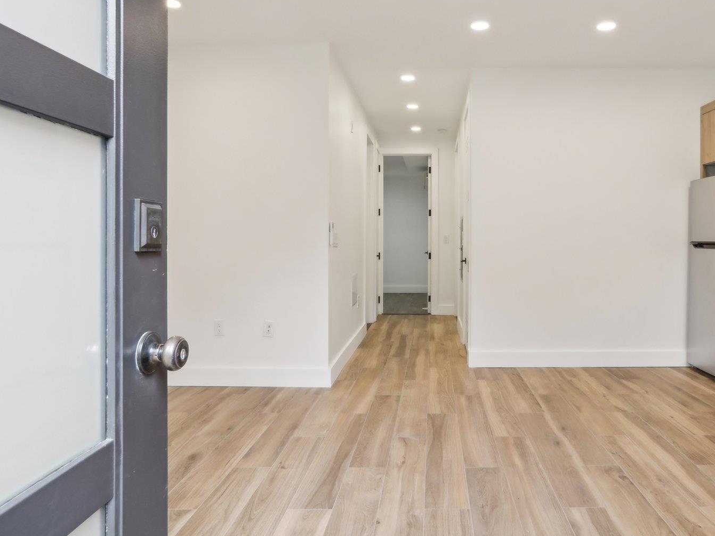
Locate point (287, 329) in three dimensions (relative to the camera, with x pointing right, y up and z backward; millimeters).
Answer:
(-504, -450, -4022)

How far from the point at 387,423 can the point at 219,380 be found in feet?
5.01

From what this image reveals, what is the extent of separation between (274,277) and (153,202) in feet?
10.7

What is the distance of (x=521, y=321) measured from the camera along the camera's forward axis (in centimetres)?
431

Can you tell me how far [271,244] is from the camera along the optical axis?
401cm

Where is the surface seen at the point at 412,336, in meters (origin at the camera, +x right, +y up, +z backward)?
(0.63, -0.74, -5.76)

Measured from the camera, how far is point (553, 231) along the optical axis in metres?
4.24

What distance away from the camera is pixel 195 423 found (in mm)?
3266

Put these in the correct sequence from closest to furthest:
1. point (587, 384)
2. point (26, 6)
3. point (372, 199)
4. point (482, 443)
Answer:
point (26, 6) < point (482, 443) < point (587, 384) < point (372, 199)

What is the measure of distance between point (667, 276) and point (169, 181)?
406 centimetres

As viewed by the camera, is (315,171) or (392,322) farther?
(392,322)

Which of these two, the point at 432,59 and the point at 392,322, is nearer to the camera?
the point at 432,59

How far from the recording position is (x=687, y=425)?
114 inches

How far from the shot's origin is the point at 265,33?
372 cm

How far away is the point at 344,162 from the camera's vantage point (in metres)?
4.58

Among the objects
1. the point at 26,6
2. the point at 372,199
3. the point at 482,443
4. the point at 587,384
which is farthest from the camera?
the point at 372,199

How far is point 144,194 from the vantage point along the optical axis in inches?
30.1

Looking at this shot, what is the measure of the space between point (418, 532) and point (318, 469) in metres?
0.72

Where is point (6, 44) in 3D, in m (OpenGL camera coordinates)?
(-0.32, 0.21, -0.52)

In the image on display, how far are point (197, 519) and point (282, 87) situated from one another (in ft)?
9.58

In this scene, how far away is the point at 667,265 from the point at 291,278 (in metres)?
3.08

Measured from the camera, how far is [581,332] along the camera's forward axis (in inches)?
168
